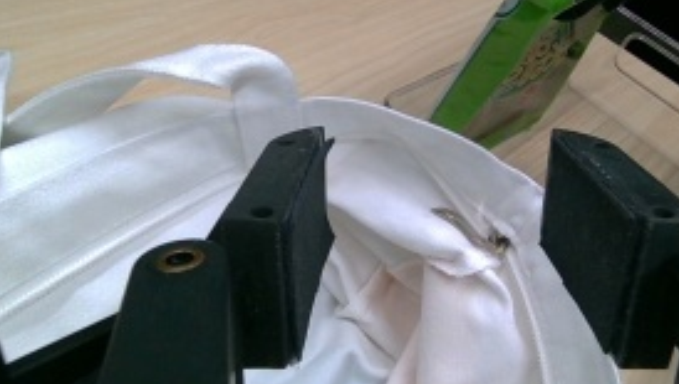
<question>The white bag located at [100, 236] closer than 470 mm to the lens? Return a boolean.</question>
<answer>True</answer>
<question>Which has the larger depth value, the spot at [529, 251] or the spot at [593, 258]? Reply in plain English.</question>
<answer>In this photo, of the spot at [529, 251] and the spot at [593, 258], the more distant one is the spot at [529, 251].</answer>
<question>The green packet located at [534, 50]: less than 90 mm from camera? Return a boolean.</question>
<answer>False</answer>
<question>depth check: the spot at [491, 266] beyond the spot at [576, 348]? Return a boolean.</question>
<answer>True</answer>
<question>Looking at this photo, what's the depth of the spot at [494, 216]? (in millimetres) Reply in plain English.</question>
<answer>In this image, the depth of the spot at [494, 216] is roughly 213 mm.</answer>
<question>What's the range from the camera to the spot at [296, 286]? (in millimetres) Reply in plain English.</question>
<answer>The spot at [296, 286] sits 84 mm from the camera.</answer>
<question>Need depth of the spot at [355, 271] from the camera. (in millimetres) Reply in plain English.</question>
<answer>The spot at [355, 271] appears at a camera distance of 253 mm.</answer>
